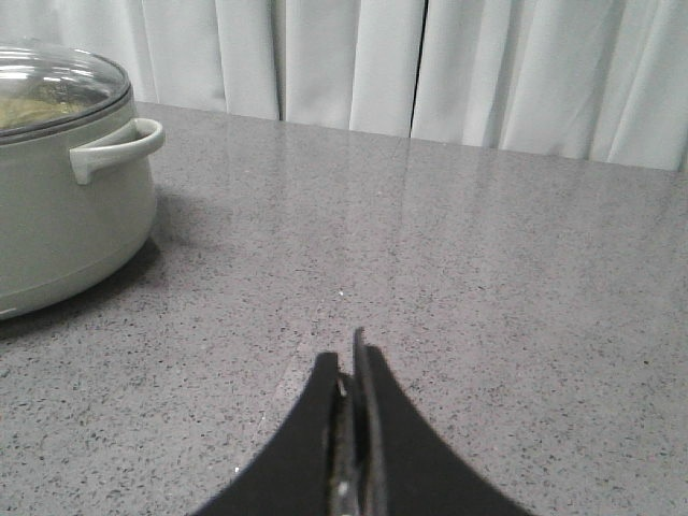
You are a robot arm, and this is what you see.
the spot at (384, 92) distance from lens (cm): 75.4
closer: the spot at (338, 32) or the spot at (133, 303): spot at (133, 303)
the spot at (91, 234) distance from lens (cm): 37.3
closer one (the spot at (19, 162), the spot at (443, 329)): spot at (19, 162)
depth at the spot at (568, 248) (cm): 51.5
